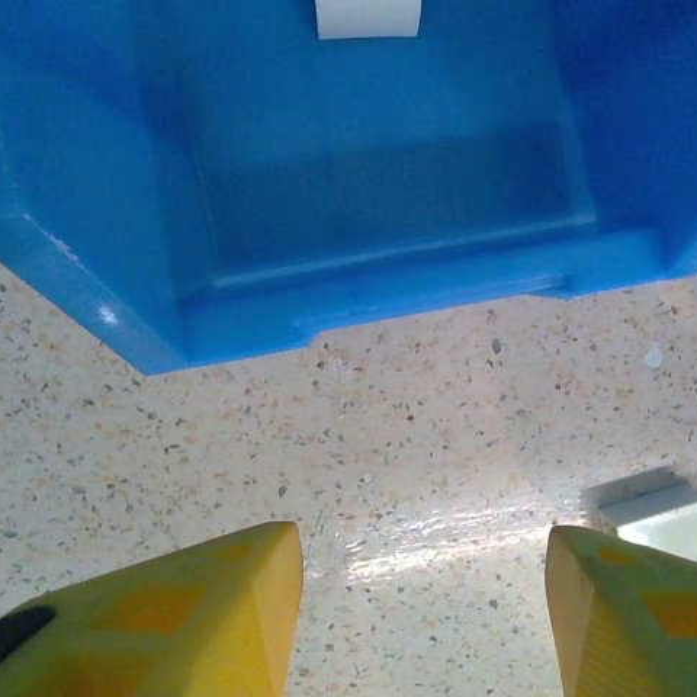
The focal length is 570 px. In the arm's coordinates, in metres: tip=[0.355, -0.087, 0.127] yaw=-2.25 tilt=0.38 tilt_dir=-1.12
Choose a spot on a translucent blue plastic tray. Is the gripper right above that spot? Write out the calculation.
Translucent blue plastic tray: pixel (222, 185)
Going straight down, the gripper lands at: (372, 400)
Gap right in the image ≈ -0.049 m
Gap up in the image ≈ 0.075 m
Image right, in the arm's axes = (cos(yaw), sin(yaw)) = (cos(-2.25), sin(-2.25)) = (-0.628, -0.778)
Image up, in the arm's axes = (-sin(yaw), cos(yaw)) = (0.778, -0.628)
Move = gap right * image right + gap up * image up = -0.049 * (-0.628, -0.778) + 0.075 * (0.778, -0.628) = (0.089, -0.009) m
Goal = tip + move = (0.355, -0.087) + (0.089, -0.009) = (0.444, -0.096) m
Length of the move = sqrt(0.089^2 + (-0.009)^2) = 0.089 m
Lined up (within 0.02 m)? 0.089 >= 0.02, so no
